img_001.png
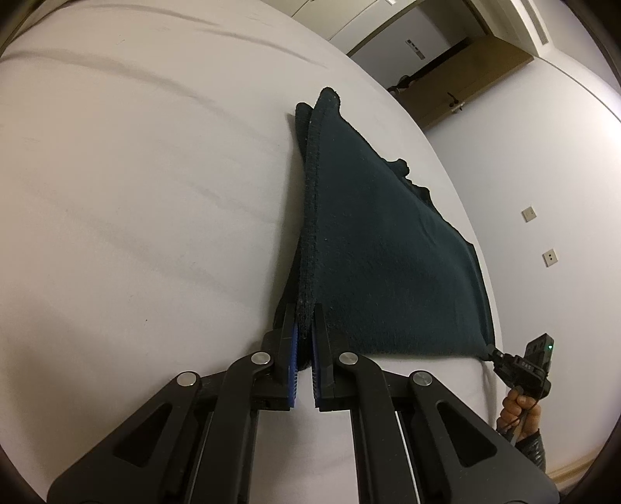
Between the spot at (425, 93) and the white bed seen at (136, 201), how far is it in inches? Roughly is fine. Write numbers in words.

One hundred twenty-six inches

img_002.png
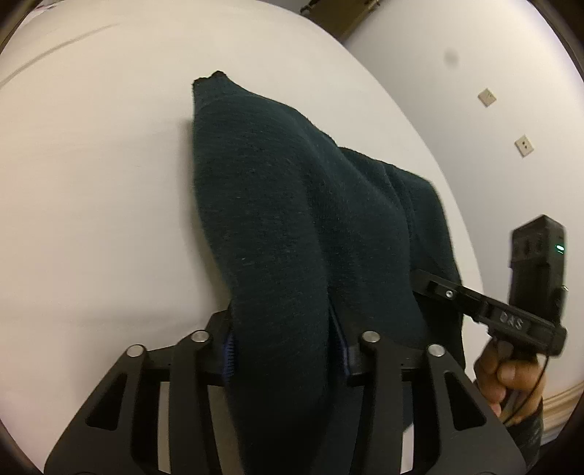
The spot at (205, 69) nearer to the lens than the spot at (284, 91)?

Yes

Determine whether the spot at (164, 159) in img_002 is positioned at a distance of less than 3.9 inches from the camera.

No

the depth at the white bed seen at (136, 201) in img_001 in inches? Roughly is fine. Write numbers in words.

Four inches

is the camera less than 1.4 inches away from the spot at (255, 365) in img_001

No

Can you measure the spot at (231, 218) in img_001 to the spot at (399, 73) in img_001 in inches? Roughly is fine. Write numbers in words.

One hundred sixty inches

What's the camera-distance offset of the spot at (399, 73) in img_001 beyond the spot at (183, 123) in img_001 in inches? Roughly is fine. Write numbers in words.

One hundred three inches

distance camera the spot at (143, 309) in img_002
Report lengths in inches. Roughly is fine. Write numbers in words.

Four inches

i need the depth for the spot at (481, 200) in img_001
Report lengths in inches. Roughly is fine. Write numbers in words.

Fifty-eight inches

